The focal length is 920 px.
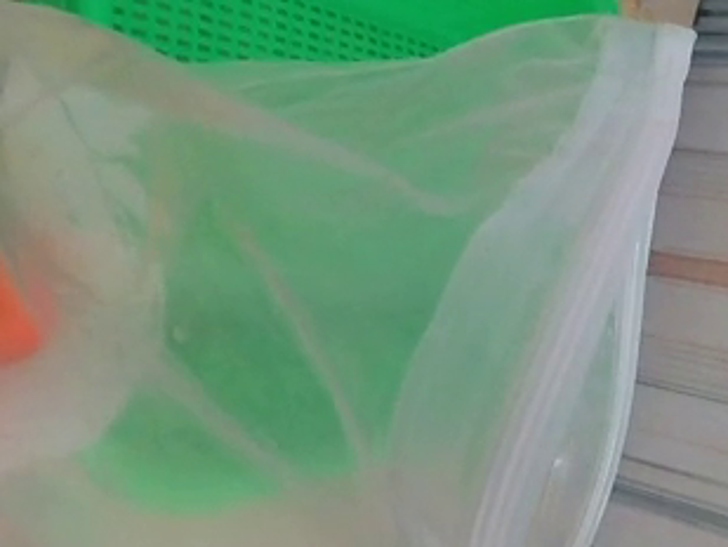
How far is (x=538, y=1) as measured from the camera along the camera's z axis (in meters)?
0.525

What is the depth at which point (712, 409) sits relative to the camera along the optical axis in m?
0.820

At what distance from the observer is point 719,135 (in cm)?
89.4

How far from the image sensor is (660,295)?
88.0 cm

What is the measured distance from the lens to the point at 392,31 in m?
0.540

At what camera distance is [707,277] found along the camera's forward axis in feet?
2.816

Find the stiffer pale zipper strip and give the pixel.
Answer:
[564, 324]

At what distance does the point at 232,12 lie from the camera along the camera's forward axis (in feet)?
1.493
